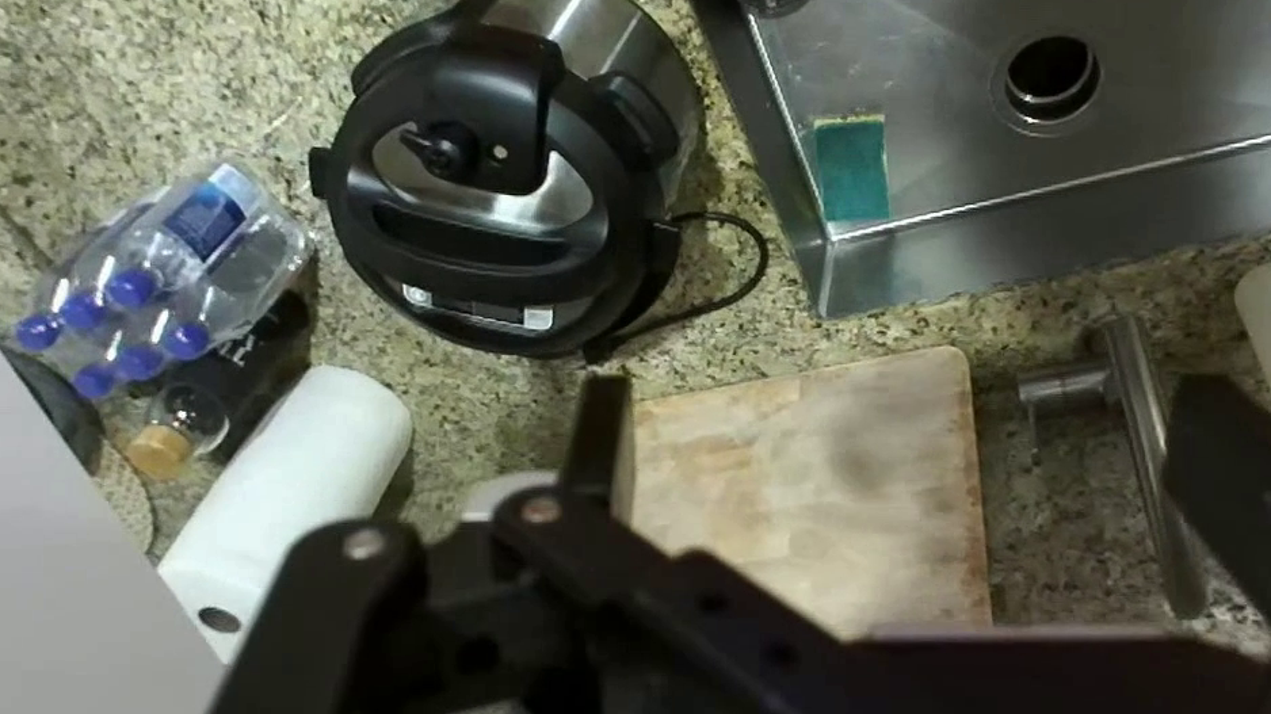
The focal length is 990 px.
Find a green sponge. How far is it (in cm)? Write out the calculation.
Position in the image: (851, 172)
Opposite edges: (814, 171), (885, 166)
Apparent size = sqrt((885 - 814)^2 + (171 - 166)^2) = 71 px
Actual size: about 7.3 cm
Depth = focal length * actual size / apparent size = 990 * 7.3 / 71 = 101.8 cm
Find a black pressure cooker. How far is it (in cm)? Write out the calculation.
Position in the image: (502, 163)
Opposite edges: (353, 74), (679, 240)
Apparent size = sqrt((679 - 353)^2 + (240 - 74)^2) = 366 px
Actual size: about 24.5 cm
Depth = focal length * actual size / apparent size = 990 * 24.5 / 366 = 66.3 cm
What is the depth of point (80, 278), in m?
0.889
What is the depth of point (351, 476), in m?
1.054
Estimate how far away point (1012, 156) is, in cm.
100.5
